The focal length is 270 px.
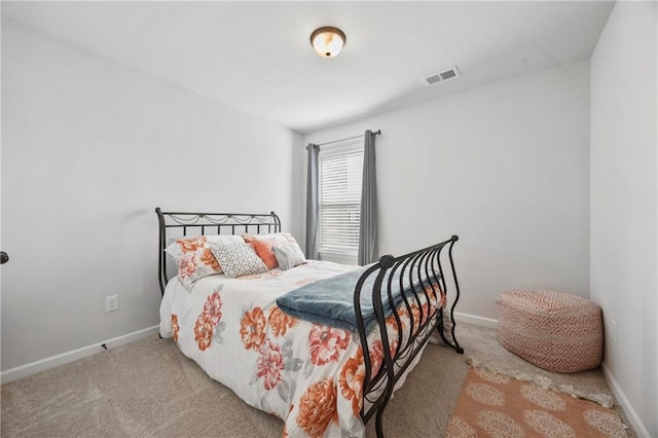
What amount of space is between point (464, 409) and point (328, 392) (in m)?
0.97

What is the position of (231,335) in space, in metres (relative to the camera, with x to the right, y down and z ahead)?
(-0.60, 0.72, 1.66)

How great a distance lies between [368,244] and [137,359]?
2.47 meters

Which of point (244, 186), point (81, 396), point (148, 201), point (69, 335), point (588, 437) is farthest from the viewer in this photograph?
point (244, 186)

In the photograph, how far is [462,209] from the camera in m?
2.82

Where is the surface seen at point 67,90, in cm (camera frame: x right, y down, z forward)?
(-198, -97, 204)

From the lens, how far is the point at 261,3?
5.54ft

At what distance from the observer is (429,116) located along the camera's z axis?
3.03 metres

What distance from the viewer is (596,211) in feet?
6.77

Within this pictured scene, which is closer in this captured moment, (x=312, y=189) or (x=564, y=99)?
(x=564, y=99)

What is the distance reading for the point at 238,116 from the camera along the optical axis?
10.6 feet

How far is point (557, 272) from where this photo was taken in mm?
2348

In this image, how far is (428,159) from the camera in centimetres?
304

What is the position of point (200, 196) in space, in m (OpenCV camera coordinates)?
(-1.36, -0.23, 2.86)

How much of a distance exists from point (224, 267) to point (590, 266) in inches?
117

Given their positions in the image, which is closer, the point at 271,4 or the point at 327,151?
the point at 271,4

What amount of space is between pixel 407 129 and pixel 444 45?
113cm

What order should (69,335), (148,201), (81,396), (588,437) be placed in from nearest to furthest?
1. (588,437)
2. (81,396)
3. (69,335)
4. (148,201)

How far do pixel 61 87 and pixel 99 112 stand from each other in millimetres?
249

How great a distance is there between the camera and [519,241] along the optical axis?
2521 millimetres

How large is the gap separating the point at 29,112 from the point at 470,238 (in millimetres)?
3771

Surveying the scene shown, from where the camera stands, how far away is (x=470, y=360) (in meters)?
2.03

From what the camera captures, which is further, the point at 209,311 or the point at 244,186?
the point at 244,186
